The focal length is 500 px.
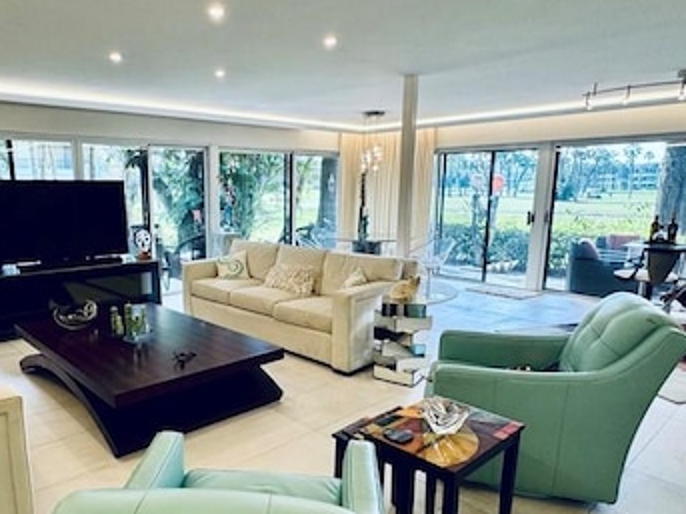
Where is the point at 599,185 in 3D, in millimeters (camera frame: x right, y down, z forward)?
(3164, -880, 7172)

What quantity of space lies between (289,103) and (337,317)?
137 inches

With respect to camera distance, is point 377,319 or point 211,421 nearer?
point 211,421

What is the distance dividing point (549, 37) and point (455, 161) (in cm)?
443

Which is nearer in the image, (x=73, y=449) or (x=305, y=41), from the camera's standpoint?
(x=73, y=449)

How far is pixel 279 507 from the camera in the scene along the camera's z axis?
773 millimetres

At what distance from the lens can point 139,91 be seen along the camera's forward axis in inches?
204

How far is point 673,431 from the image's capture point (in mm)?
3246

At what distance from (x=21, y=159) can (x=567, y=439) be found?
5.68 metres

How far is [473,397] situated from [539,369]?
73 centimetres

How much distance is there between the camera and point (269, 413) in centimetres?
313

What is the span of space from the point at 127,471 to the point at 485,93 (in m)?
5.32

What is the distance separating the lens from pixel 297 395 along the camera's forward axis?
11.3 ft

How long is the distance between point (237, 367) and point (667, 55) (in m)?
4.18

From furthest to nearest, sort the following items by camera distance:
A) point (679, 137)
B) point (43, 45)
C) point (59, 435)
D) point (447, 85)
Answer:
1. point (679, 137)
2. point (447, 85)
3. point (43, 45)
4. point (59, 435)

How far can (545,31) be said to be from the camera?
3.79m

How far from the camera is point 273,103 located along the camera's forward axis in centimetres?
628

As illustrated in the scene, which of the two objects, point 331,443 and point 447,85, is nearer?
point 331,443

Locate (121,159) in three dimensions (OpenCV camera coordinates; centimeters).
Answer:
(-286, -123, 608)

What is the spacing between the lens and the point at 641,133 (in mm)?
6708

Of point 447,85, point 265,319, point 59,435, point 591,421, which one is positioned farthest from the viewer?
point 447,85

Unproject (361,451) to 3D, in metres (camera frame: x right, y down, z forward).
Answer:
(0.04, 0.60, 1.53)

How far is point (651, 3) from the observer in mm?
3328
